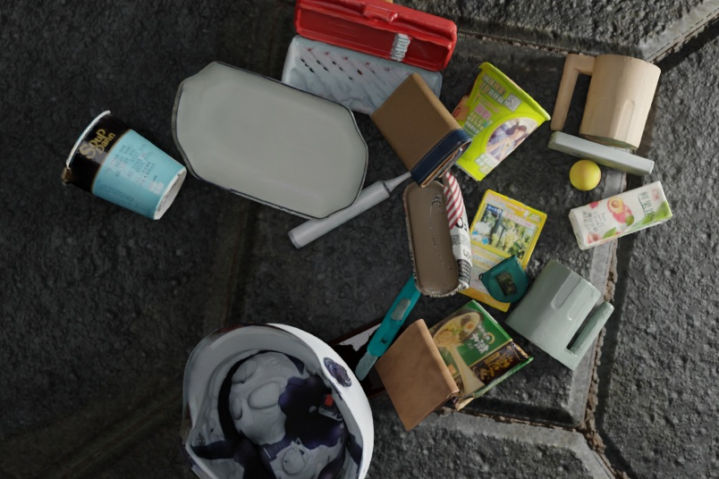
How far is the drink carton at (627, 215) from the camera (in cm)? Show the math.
Edges: (572, 230), (667, 199)
Physical size across the line of sight: about 13.0 cm
Size in pixels = sqrt((667 - 572)^2 + (230 - 199)^2) = 100 px
Focal length: about 820 px
Depth = focal length * physical size / size in pixels = 820 * 13.0 / 100 = 106.6 cm
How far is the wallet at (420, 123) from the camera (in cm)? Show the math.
Edges: (390, 94), (450, 168)
Physical size across the line of sight: about 11.6 cm
Size in pixels = sqrt((450 - 390)^2 + (168 - 94)^2) = 95 px
Depth = focal length * physical size / size in pixels = 820 * 11.6 / 95 = 100.1 cm
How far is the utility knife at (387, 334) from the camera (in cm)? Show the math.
Edges: (416, 285), (357, 377)
Physical size across the line of sight: about 14.0 cm
Size in pixels = sqrt((416 - 357)^2 + (377 - 285)^2) = 109 px
Depth = focal length * physical size / size in pixels = 820 * 14.0 / 109 = 105.3 cm
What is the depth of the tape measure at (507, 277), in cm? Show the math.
Edges: (488, 293), (525, 271)
Physical size across the line of sight: about 5.5 cm
Size in pixels = sqrt((525 - 488)^2 + (293 - 271)^2) = 43 px
Depth = focal length * physical size / size in pixels = 820 * 5.5 / 43 = 104.9 cm
